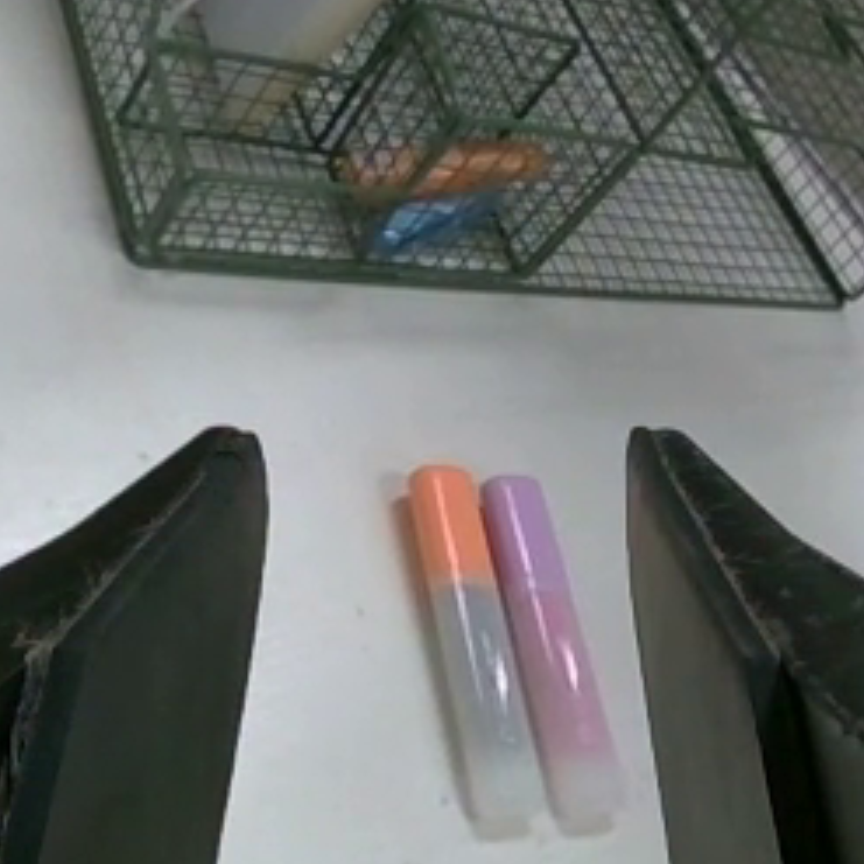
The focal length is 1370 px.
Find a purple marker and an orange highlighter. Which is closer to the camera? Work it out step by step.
Purple marker: pixel (529, 561), depth ≈ 45.8 cm
Orange highlighter: pixel (498, 764), depth ≈ 41.6 cm
Compare the depths: 41.6 < 45.8
Closer to the camera: orange highlighter
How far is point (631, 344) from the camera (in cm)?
59.8
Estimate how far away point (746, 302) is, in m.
0.67
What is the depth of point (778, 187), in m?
0.76
